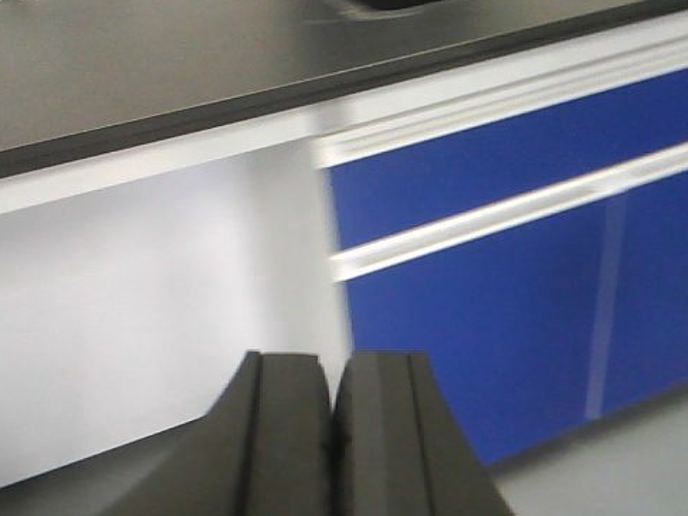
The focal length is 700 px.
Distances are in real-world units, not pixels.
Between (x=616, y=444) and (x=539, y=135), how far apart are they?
65.8cm

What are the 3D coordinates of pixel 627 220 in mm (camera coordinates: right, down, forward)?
(360, -48, 894)

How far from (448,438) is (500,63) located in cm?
63.9

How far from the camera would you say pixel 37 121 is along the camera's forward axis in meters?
0.60

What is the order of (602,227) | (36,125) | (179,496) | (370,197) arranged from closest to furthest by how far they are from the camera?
1. (179,496)
2. (36,125)
3. (370,197)
4. (602,227)

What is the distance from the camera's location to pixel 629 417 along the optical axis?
4.128ft

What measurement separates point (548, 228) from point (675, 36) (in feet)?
0.81

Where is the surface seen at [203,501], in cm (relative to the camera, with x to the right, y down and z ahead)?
(-1.5, 2.6, 7.6)

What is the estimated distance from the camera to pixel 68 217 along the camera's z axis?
3.237ft

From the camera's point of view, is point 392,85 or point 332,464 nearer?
point 332,464

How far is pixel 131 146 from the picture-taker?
0.59 m

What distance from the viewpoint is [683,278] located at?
98.2 centimetres

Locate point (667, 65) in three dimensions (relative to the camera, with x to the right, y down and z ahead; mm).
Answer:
(355, -211, 766)

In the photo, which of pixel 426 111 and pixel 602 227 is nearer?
pixel 426 111

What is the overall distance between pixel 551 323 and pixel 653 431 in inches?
16.89

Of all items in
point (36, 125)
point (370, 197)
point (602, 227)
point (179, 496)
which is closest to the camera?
point (179, 496)

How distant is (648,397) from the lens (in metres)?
1.15

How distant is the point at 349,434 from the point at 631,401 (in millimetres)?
1061

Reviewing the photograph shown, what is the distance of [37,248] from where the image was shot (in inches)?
39.40

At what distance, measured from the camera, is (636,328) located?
0.95 metres

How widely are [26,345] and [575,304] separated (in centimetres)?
79.7

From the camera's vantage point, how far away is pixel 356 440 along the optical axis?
0.299ft
